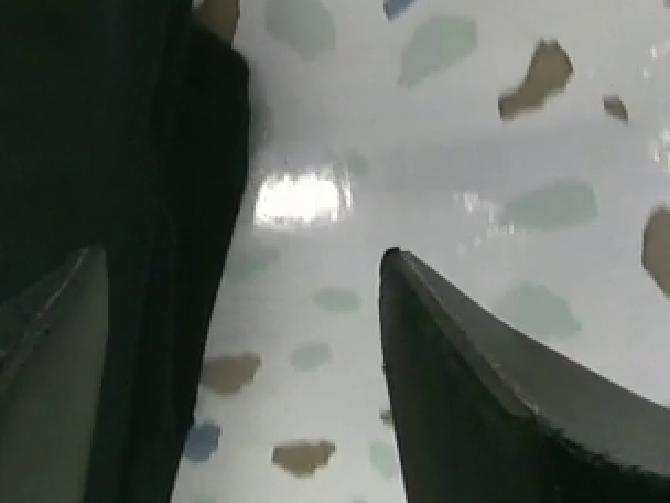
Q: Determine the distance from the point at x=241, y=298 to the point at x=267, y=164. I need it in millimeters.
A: Roughly 38 mm.
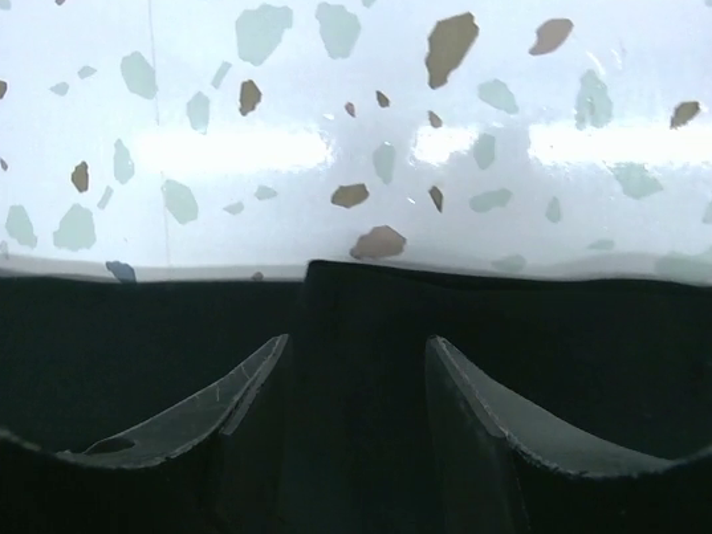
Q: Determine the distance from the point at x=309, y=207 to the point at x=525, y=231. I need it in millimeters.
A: Roughly 78 mm.
